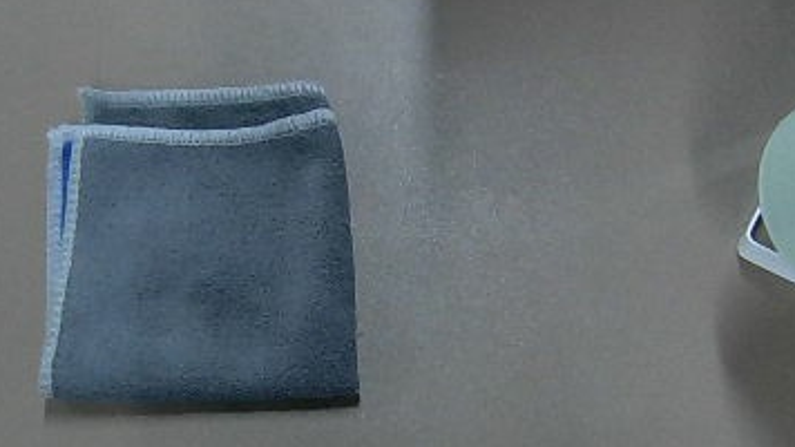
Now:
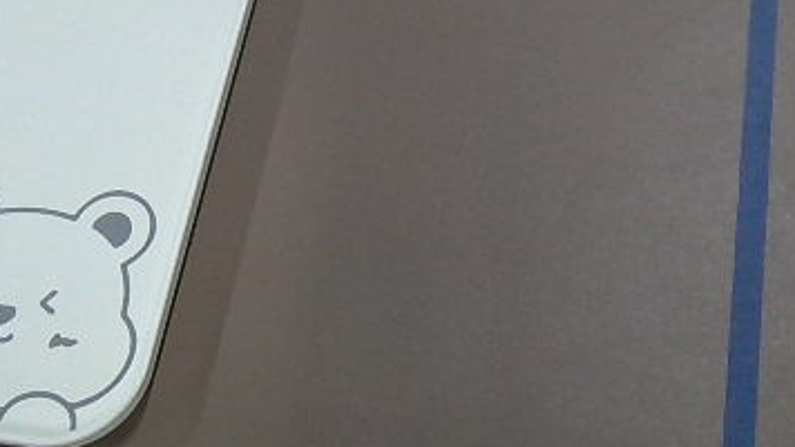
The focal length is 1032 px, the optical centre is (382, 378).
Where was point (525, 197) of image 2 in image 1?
out of view
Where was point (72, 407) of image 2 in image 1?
out of view
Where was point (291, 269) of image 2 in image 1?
out of view
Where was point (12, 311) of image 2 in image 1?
out of view
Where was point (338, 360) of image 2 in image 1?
out of view
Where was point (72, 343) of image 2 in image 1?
out of view
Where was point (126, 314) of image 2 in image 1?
out of view
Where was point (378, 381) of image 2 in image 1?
out of view
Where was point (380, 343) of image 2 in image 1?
out of view
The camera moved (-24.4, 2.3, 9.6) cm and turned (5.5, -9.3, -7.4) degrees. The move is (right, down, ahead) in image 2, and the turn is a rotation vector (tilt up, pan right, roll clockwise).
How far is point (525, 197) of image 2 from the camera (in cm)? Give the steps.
Match in image 1: out of view, so can't triangulate
Depth by eye: about 38.3 cm
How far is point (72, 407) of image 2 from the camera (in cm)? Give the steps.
Match in image 1: out of view, so can't triangulate
Depth by eye: about 37.7 cm
